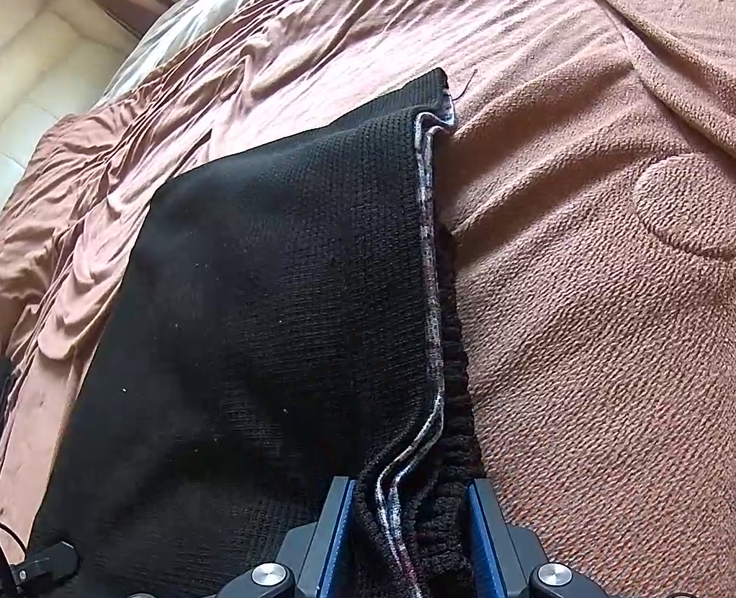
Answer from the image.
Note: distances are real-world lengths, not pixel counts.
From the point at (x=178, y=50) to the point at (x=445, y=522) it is 39.2 inches.
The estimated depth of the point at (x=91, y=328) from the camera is 15.2 inches.
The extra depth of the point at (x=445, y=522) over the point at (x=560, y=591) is 1.4 inches.
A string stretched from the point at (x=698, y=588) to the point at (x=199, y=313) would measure 7.5 inches.
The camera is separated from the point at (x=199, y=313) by 6.9 inches.
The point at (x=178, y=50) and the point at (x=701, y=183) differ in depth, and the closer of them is the point at (x=701, y=183).
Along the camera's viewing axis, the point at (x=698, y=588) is 3.0 inches out.
